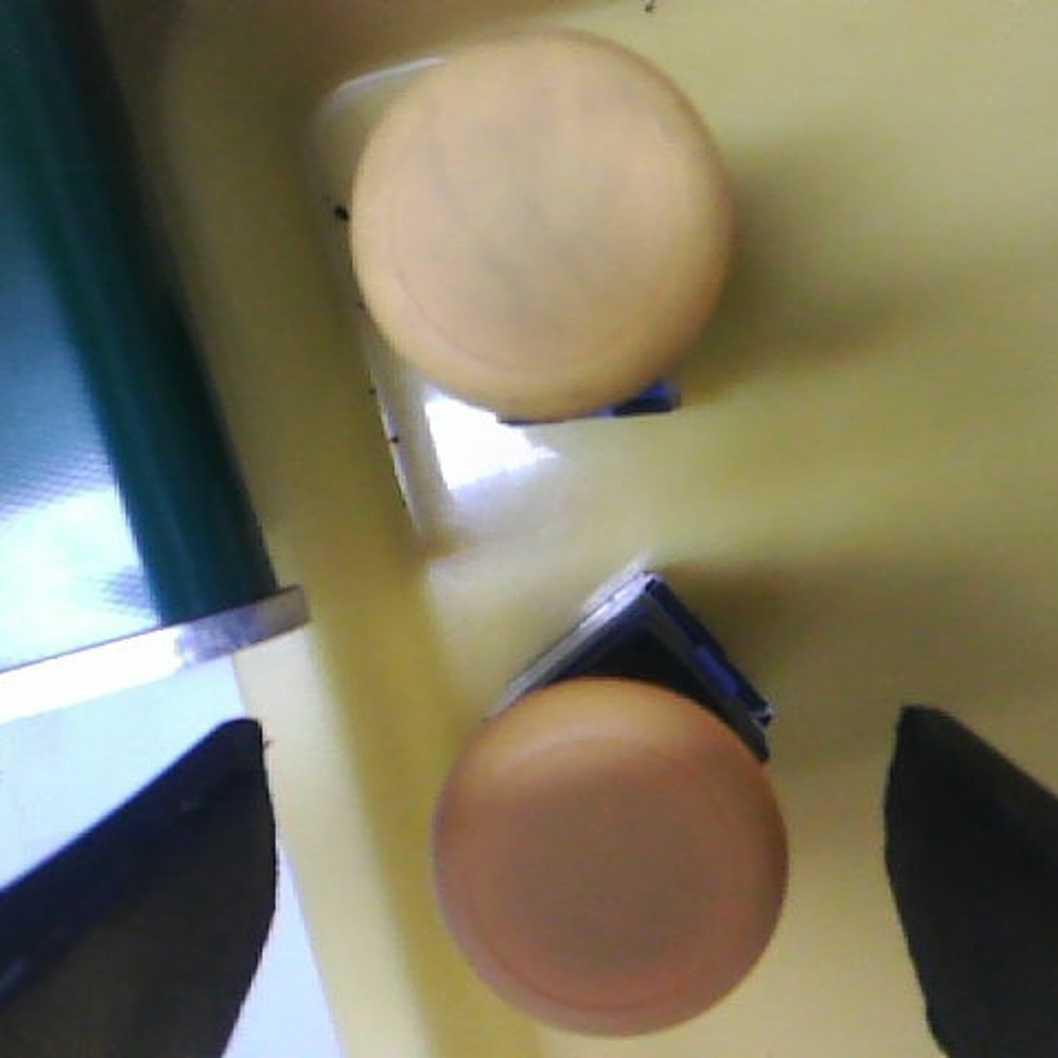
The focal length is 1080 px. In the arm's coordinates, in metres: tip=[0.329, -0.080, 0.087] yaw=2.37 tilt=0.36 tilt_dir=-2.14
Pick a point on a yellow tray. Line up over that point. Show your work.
Yellow tray: pixel (970, 472)
Going straight down, the gripper lands at: (607, 801)
Gap right in the picture: about 0.057 m
Gap up in the picture: about 0.036 m
Picture right, in the arm's axes = (cos(yaw), sin(yaw)) = (cos(2.37), sin(2.37)) = (-0.717, 0.697)
Picture up, in the arm's axes = (-sin(yaw), cos(yaw)) = (-0.697, -0.717)
Move = gap right * picture right + gap up * picture up = 0.057 * (-0.717, 0.697) + 0.036 * (-0.697, -0.717) = (-0.066, 0.014) m
Target = tip + move = (0.329, -0.080) + (-0.066, 0.014) = (0.263, -0.066) m
Length of the move = sqrt((-0.066)^2 + 0.014^2) = 0.067 m
Lined up to begin with (within 0.02 m)? 0.067 >= 0.02, so no
